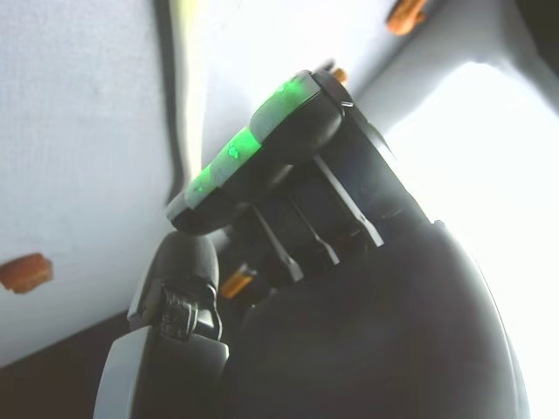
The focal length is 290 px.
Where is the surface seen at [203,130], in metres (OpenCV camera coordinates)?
(-0.107, -0.104, 0.323)

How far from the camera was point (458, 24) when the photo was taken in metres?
0.419

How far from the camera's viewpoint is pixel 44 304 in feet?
1.363

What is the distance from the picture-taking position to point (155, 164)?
32.0cm

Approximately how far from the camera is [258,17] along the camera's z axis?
0.809 feet

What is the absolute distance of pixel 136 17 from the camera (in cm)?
18.5

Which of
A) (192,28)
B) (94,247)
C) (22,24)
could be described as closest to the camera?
(22,24)

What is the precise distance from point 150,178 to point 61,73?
6.25 inches

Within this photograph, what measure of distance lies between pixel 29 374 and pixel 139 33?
0.635m

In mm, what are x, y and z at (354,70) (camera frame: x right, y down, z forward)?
(83, -231, 434)

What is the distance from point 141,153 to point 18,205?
0.113m

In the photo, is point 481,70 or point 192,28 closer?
point 192,28

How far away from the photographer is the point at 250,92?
0.321 metres

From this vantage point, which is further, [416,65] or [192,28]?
[416,65]

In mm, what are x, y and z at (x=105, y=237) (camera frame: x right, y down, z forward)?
(-255, 20, 377)

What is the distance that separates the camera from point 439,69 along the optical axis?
46.2 cm

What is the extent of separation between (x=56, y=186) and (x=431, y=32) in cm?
53.1

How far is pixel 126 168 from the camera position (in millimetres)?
298

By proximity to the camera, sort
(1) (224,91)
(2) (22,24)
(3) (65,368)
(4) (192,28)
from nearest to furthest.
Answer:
(2) (22,24), (4) (192,28), (1) (224,91), (3) (65,368)

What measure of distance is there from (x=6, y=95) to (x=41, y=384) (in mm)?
577

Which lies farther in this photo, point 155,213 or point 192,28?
point 155,213

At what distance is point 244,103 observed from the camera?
1.083ft

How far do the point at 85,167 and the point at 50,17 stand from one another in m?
0.136
